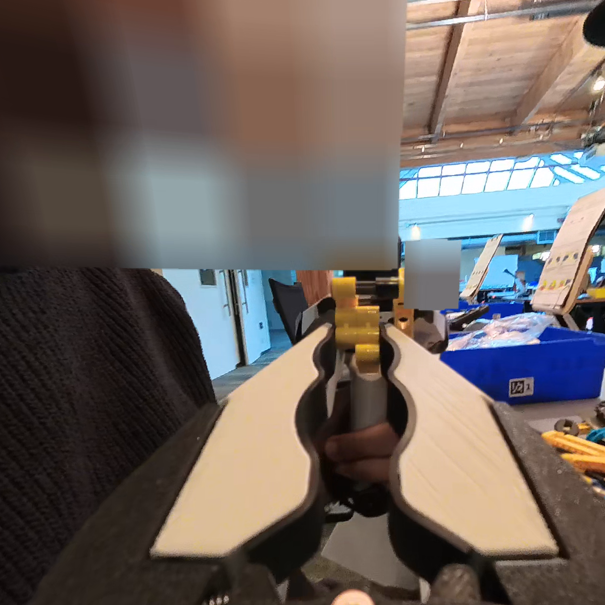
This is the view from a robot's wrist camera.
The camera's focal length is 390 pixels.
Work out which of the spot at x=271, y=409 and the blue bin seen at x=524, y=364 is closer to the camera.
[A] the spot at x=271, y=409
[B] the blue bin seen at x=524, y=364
[A] the spot at x=271, y=409

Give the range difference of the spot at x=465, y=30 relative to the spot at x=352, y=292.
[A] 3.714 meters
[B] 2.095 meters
[A] 3.714 meters

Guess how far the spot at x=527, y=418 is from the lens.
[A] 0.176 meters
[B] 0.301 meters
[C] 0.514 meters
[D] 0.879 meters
[C] 0.514 meters

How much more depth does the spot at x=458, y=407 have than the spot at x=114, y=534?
0.021 meters

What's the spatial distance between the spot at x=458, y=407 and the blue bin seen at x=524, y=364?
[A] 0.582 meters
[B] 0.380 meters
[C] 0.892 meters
[A] 0.582 meters

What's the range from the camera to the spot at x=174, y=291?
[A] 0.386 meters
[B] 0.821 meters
[A] 0.386 meters

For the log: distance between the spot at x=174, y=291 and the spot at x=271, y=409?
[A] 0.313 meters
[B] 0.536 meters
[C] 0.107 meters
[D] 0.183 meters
[A] 0.313 meters

